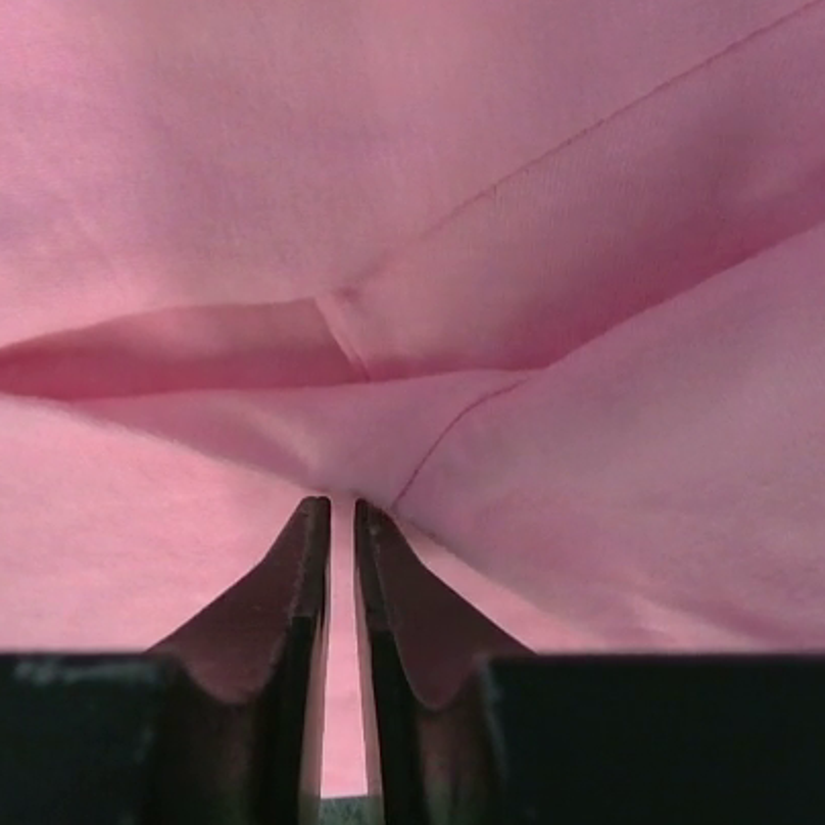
Is the pink cloth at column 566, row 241 inside 10 cm of the manipulator's finger tips?
A: No
B: Yes
Answer:
B
